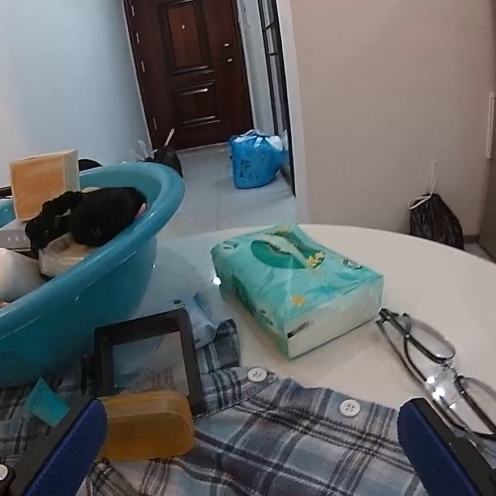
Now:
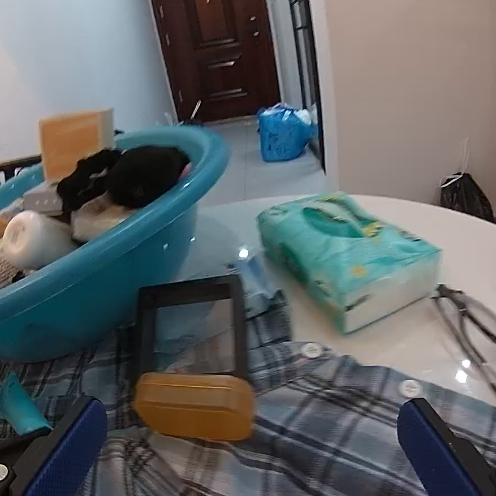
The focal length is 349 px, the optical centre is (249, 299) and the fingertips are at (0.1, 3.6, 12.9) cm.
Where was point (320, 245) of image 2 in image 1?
[264, 277]
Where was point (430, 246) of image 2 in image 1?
[372, 273]
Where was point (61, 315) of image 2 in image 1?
[31, 344]
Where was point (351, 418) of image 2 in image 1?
[292, 436]
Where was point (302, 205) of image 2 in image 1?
[253, 238]
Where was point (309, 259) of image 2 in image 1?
[254, 290]
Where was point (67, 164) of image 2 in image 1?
[35, 204]
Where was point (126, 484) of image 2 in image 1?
out of view
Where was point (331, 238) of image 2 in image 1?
[274, 270]
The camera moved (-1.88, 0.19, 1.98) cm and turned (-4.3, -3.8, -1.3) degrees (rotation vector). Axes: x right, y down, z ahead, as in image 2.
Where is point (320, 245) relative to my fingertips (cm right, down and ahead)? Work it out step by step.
Same point in image 1: (264, 277)
Lens distortion: small
Without the rotation = (264, 277) rotated by (4.3, 3.8, 1.3) degrees = (288, 251)
Parallax in x = 288 - 320 = -32 px
Pixels from centre = 288 - 249 = 39 px
Depth = (focal length * move right - pixels from centre * move ahead) / parallax = (349 * (-1.88) - 39 * 1.98) / (-32) = (-656.12 - 77.22) / (-32) = -733.34 / (-32) = 22.9 cm
Right of the camera ~ 4.8 cm
Down from the camera ~ -3.6 cm
Offset = (right, down, depth) - fingertips = (4.8, -3.6, 22.9) - (0.1, 3.6, 12.9) = (4.7, -7.2, 10.0) cm
Between the fingers? no
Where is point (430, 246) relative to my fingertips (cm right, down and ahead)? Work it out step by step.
Same point in image 1: (372, 273)
Lens distortion: too large to triangulate
Depth by eye ~ 21.7 cm
Right of the camera ~ 12.6 cm
Down from the camera ~ -3.7 cm
Offset = (right, down, depth) - fingertips = (12.6, -3.7, 21.7) - (0.1, 3.6, 12.9) = (12.5, -7.3, 8.8) cm
Between the fingers? no
